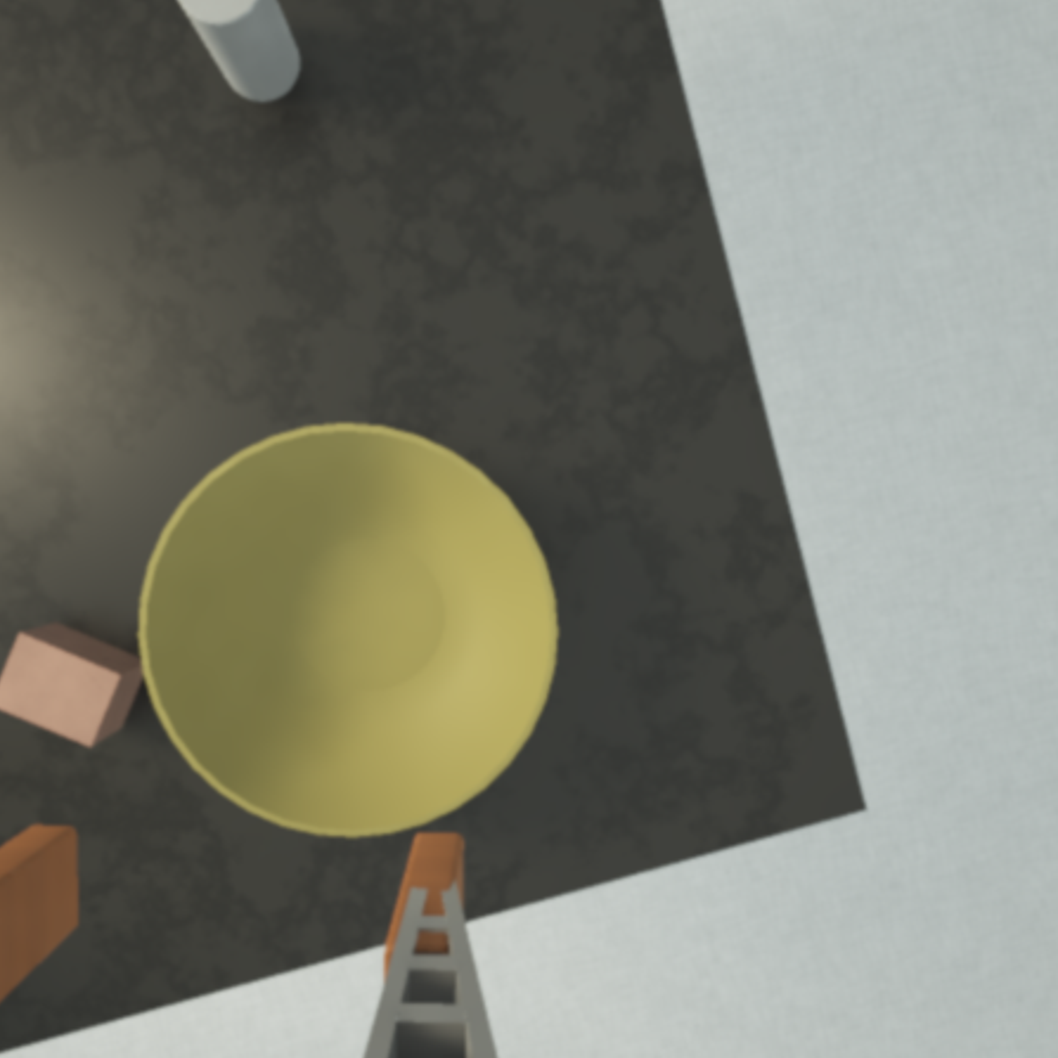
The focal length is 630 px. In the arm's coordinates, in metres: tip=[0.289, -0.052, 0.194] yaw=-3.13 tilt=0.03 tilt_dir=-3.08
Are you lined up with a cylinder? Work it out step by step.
Cylinder: at (240, 29)
Where the gripper would land: (401, 638)
Gap right in the picture ~ -0.063 m
Gap up in the picture ~ 0.274 m
Picture right, in the arm's axes = (cos(yaw), sin(yaw)) = (cos(-3.13), sin(-3.13)) = (-1.000, -0.012)
Picture up, in the arm's axes = (-sin(yaw), cos(yaw)) = (0.012, -1.000)
Move = gap right * picture right + gap up * picture up = -0.063 * (-1.000, -0.012) + 0.274 * (0.012, -1.000) = (0.066, -0.273) m
Goal = tip + move = (0.289, -0.052) + (0.066, -0.273) = (0.355, -0.325) m
Distance to move = sqrt(0.066**2 + (-0.273)**2) = 0.281 m
Lined up (within 0.02 m)? 0.281 >= 0.02, so no
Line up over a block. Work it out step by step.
Block: at (69, 682)
Where the gripper would land: (401, 638)
Gap right in the picture ~ -0.158 m
Gap up in the picture ~ -0.018 m
Picture right, in the arm's axes = (cos(yaw), sin(yaw)) = (cos(-3.13), sin(-3.13)) = (-1.000, -0.012)
Picture up, in the arm's axes = (-sin(yaw), cos(yaw)) = (0.012, -1.000)
Move = gap right * picture right + gap up * picture up = -0.158 * (-1.000, -0.012) + (-0.018) * (0.012, -1.000) = (0.158, 0.020) m
Goal = tip + move = (0.289, -0.052) + (0.158, 0.020) = (0.447, -0.032) m
Distance to move = sqrt(0.158**2 + 0.020**2) = 0.159 m
Lined up to begin with (within 0.02 m)? 0.159 >= 0.02, so no
